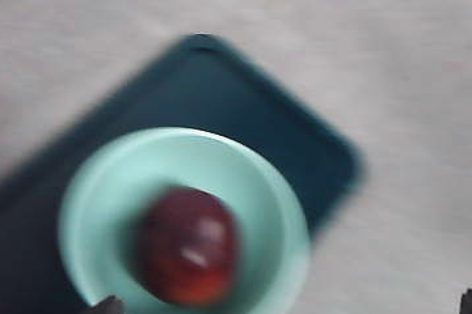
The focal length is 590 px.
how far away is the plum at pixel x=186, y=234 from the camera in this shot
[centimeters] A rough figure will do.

Somewhere near 31 centimeters.

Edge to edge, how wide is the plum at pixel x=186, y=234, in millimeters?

Looks like 54 millimeters.

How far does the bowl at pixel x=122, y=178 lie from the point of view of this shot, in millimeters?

Close to 338 millimeters.

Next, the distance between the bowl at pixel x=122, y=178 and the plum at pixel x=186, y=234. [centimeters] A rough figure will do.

That's roughly 6 centimeters.

